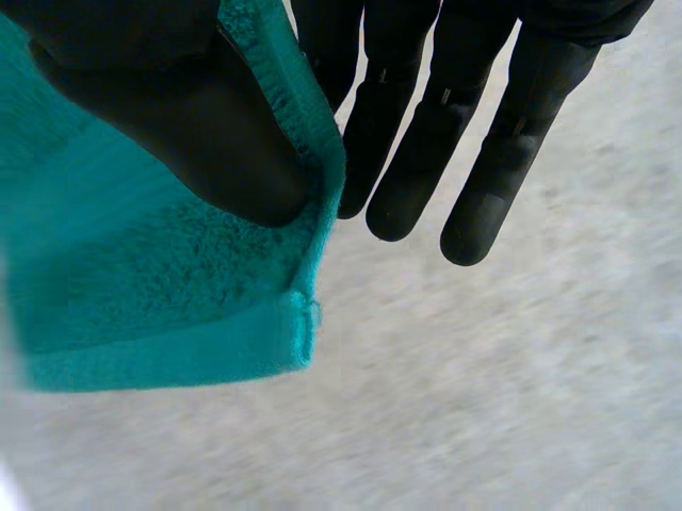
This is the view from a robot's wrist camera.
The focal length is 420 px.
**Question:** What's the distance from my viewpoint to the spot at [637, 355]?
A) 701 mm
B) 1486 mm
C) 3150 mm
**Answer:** A) 701 mm

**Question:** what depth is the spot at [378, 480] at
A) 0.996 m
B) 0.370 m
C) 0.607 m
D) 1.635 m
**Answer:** C) 0.607 m

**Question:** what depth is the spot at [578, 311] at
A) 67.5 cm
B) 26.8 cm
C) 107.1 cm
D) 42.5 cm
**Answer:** A) 67.5 cm

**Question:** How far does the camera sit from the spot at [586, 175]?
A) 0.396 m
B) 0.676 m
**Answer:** B) 0.676 m

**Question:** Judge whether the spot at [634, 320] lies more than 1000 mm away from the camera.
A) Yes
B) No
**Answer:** B) No

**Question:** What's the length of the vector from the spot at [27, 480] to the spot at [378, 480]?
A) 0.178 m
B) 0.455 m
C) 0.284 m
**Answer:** B) 0.455 m

